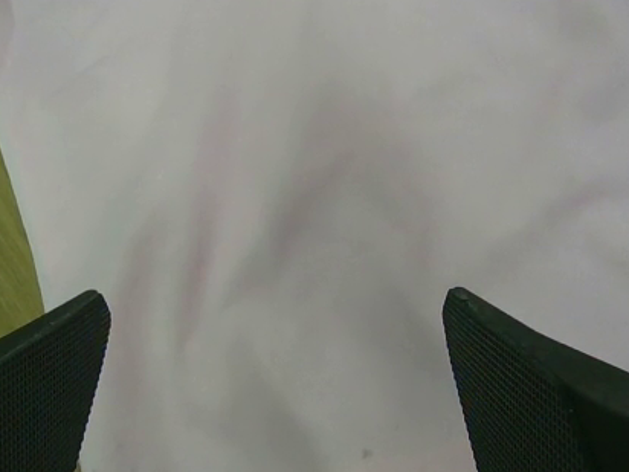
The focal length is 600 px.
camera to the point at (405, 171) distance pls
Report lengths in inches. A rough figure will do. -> 9in
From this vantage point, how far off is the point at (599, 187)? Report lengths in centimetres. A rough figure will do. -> 22cm
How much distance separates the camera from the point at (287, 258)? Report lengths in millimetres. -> 243mm
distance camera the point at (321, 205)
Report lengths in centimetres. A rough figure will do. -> 24cm
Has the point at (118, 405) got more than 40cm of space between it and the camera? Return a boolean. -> false
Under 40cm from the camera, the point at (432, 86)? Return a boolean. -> true
